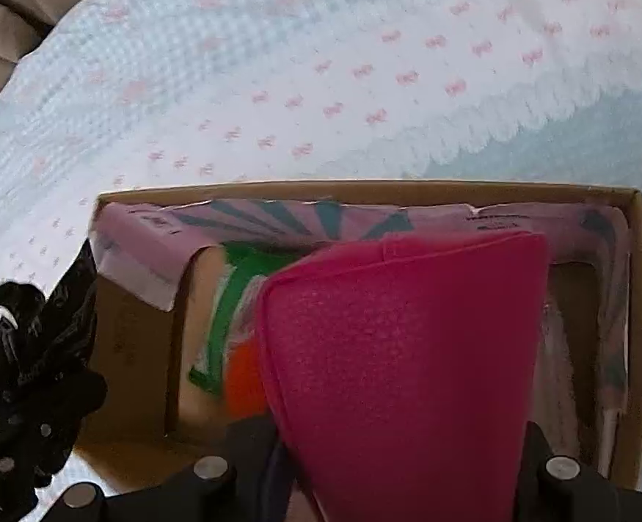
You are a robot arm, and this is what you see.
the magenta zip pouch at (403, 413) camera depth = 74 millimetres
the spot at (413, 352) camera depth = 73 millimetres
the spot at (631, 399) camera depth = 125 millimetres
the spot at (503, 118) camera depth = 262 millimetres
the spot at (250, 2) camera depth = 387 millimetres
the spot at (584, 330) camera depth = 206 millimetres
